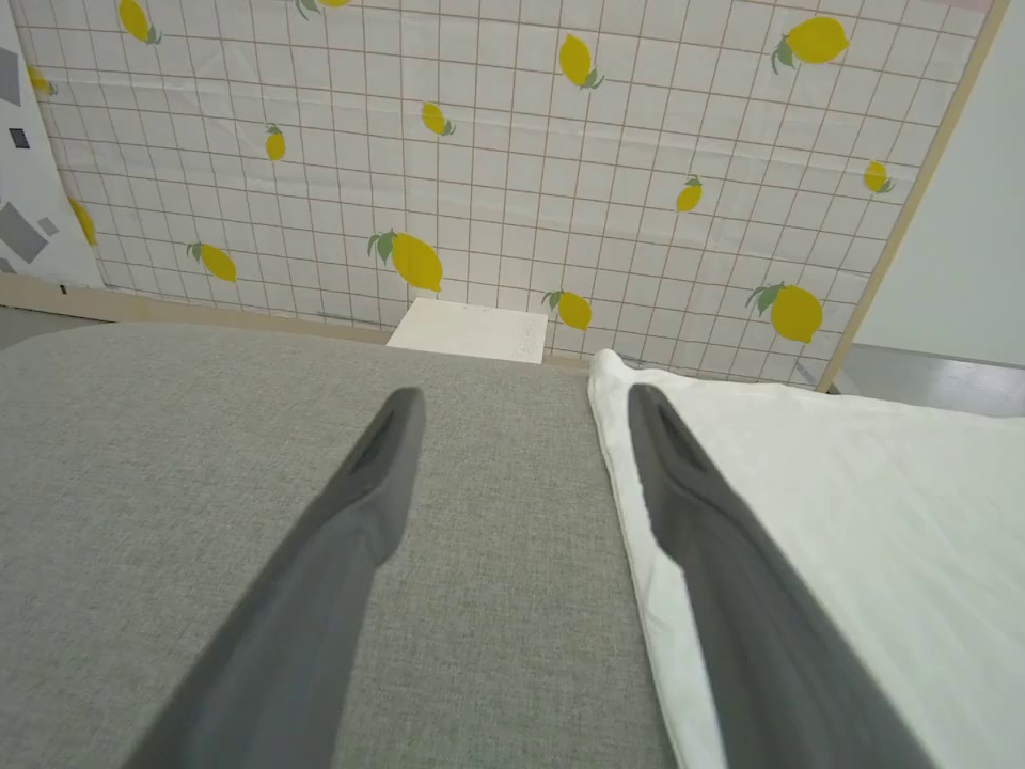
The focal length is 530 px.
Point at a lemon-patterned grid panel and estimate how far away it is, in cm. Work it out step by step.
Location: (508, 160)
Endpoints: (71, 194), (913, 194)
Apparent size = 913 - 71 = 842 px
Real size ≈ 128.6 cm
Distance = focal length · real size / apparent size = 530 · 128.6 / 842 = 80.9 cm
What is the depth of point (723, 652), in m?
0.076
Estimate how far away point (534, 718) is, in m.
0.160
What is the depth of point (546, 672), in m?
0.171
